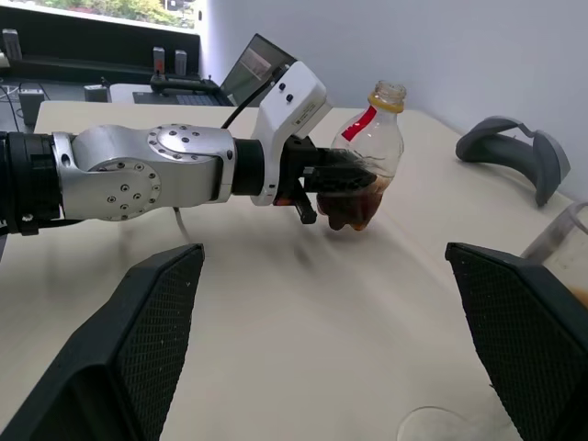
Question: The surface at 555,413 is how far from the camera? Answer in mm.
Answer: Somewhere near 63mm.

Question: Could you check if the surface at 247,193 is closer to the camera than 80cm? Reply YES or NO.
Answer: YES

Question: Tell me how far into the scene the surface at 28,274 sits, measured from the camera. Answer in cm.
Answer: The camera is 28.0cm from the surface at 28,274.

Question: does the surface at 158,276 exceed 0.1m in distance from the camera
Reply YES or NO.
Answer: NO

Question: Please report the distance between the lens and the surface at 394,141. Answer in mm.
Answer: 343mm or so.

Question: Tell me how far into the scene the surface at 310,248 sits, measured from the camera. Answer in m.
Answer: 0.376m, roughly.

